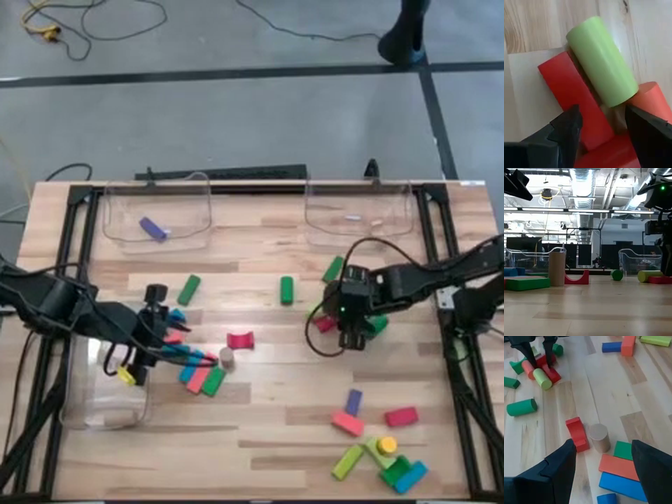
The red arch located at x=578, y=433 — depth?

11.8 inches

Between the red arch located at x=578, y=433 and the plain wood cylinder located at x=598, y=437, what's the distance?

2.9 inches

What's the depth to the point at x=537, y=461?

11.8 inches

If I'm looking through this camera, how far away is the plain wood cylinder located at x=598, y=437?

9.3 inches

